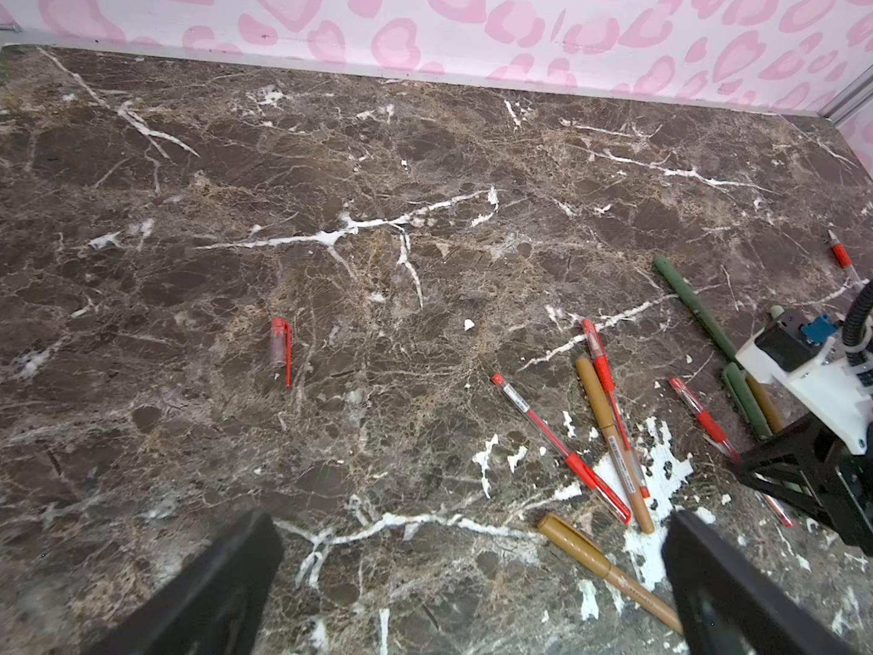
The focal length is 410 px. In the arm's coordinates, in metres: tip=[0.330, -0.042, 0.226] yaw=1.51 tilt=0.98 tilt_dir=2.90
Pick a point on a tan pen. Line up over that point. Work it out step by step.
Tan pen: at (594, 388)
Spot straight below the gripper: (378, 534)
Error right in the picture: about 0.175 m
Error up in the picture: about 0.104 m
Picture right, in the arm's axes = (cos(yaw), sin(yaw)) = (cos(1.51), sin(1.51)) = (0.061, 0.998)
Picture up, in the arm's axes = (-sin(yaw), cos(yaw)) = (-0.998, 0.061)
Move = error right * picture right + error up * picture up = 0.175 * (0.061, 0.998) + 0.104 * (-0.998, 0.061) = (-0.093, 0.181) m
New position = tip + move = (0.330, -0.042) + (-0.093, 0.181) = (0.237, 0.139) m
Length of the move = sqrt((-0.093)^2 + 0.181^2) = 0.203 m
Lined up already (within 0.02 m)? 0.203 >= 0.02, so no
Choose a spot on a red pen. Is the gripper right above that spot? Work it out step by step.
Red pen: at (589, 478)
Spot straight below the gripper: (378, 534)
Error right in the picture: about 0.161 m
Error up in the picture: about 0.036 m
Picture right, in the arm's axes = (cos(yaw), sin(yaw)) = (cos(1.51), sin(1.51)) = (0.061, 0.998)
Picture up, in the arm's axes = (-sin(yaw), cos(yaw)) = (-0.998, 0.061)
Move = error right * picture right + error up * picture up = 0.161 * (0.061, 0.998) + 0.036 * (-0.998, 0.061) = (-0.026, 0.163) m
New position = tip + move = (0.330, -0.042) + (-0.026, 0.163) = (0.304, 0.121) m
Length of the move = sqrt((-0.026)^2 + 0.163^2) = 0.165 m
Lined up (within 0.02 m)? 0.165 >= 0.02, so no
